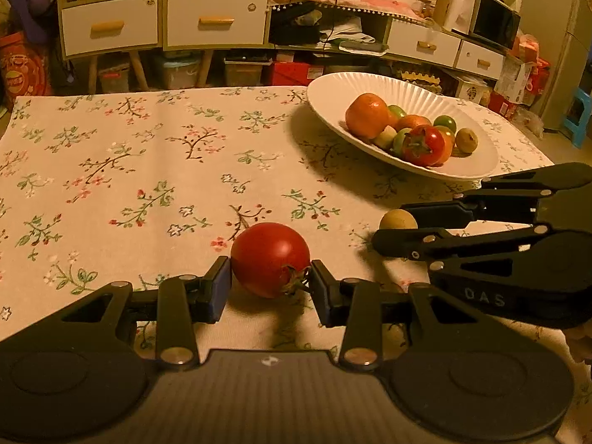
Which is farther out, the white plate or the small yellow fruit at (x=398, y=219)? Answer in a sentence.
Comparing the small yellow fruit at (x=398, y=219) and the white plate, the more distant object is the white plate.
Which object lies further away from the lens, the floral cloth at (x=93, y=191) or the red tomato at (x=268, y=253)? Answer in a sentence.
Measured from the camera, the farther of the floral cloth at (x=93, y=191) and the red tomato at (x=268, y=253) is the floral cloth.
How wide is the red tomato at (x=268, y=253), so I know how far to open the claw? A rough figure will do. Answer in a sentence.
A grasp on the red tomato at (x=268, y=253) requires a jaw opening of about 4 cm.
Checking: how far is the small yellow fruit at (x=398, y=219) from the floral cloth at (x=93, y=191)? A rough figure will do. Answer in a sentence.
The segment joining the small yellow fruit at (x=398, y=219) and the floral cloth at (x=93, y=191) has a length of 22 cm.
